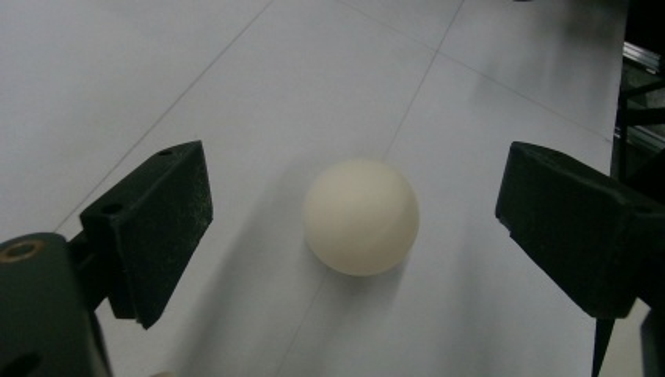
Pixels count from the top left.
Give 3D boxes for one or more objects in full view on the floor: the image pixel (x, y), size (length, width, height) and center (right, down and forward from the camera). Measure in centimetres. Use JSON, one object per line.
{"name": "white ball", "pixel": [361, 217], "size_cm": [3.6, 3.2, 3.8], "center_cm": [0.8, 1.3, 11.8]}

